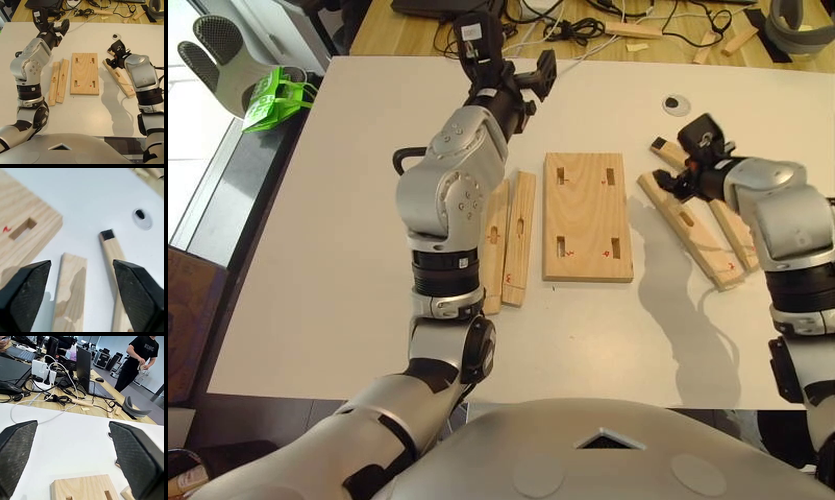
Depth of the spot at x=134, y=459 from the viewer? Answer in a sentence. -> Judging by eye, the spot at x=134, y=459 is 6.5 cm from the camera.
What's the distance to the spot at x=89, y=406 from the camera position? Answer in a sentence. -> The depth at the spot at x=89, y=406 is 59.1 cm.
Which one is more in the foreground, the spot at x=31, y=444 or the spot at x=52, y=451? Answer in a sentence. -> The nearer to the camera, of the spot at x=31, y=444 and the spot at x=52, y=451, is the spot at x=31, y=444.
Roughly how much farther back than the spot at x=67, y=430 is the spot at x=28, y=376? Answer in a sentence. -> The offset in depth of the spot at x=28, y=376 relative to the spot at x=67, y=430 is 19.0 cm.
